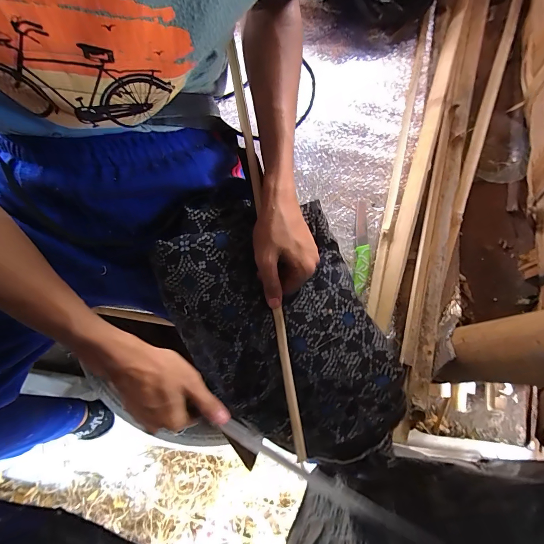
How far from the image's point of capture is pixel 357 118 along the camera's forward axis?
587 mm

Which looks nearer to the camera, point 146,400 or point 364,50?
point 146,400

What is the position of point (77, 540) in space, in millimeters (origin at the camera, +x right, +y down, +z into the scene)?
(-277, 383, 451)

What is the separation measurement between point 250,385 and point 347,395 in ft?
0.377

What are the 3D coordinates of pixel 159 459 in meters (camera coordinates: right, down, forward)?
(-0.323, 0.535, 0.902)

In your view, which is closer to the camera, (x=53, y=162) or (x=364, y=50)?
(x=53, y=162)

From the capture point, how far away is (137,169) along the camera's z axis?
33.2 centimetres

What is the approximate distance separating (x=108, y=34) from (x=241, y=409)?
385 millimetres

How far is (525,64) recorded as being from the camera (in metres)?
0.568

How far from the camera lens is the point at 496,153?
1.965ft

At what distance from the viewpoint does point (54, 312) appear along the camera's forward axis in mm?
293

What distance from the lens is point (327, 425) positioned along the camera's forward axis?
1.229 feet

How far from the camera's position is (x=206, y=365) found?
1.305 ft

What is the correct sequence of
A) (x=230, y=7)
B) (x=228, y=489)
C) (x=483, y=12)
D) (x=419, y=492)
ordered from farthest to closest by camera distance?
(x=228, y=489), (x=483, y=12), (x=419, y=492), (x=230, y=7)

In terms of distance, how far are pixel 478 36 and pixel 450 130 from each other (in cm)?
24.6

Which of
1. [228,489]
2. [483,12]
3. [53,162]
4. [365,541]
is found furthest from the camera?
[228,489]

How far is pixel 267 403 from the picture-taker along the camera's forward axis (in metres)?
0.382

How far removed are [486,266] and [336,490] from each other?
0.466m

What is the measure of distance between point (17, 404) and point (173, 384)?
38.5cm

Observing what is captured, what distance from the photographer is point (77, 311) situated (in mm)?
306

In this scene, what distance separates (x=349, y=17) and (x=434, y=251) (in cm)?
50.5

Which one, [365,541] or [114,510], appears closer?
[365,541]

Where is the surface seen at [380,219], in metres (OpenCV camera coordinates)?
(0.189, -0.092, 0.552)
